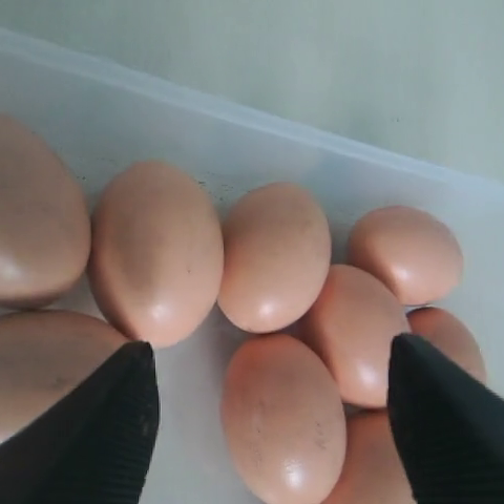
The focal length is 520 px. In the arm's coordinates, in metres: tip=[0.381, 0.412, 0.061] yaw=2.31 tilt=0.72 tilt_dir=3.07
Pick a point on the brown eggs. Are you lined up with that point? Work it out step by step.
Brown eggs: pixel (155, 253)
Spot straight below the gripper: (183, 354)
Gap right in the image: about -0.015 m
Gap up in the image: about 0.030 m
Image right, in the arm's axes = (cos(yaw), sin(yaw)) = (cos(2.31), sin(2.31)) = (-0.674, 0.739)
Image up, in the arm's axes = (-sin(yaw), cos(yaw)) = (-0.739, -0.674)
Move = gap right * image right + gap up * image up = -0.015 * (-0.674, 0.739) + 0.030 * (-0.739, -0.674) = (-0.012, -0.031) m
Goal = tip + move = (0.381, 0.412) + (-0.012, -0.031) = (0.369, 0.381) m
Distance to move = sqrt((-0.012)^2 + (-0.031)^2) = 0.033 m
Lined up (within 0.02 m)? 0.033 >= 0.02, so no
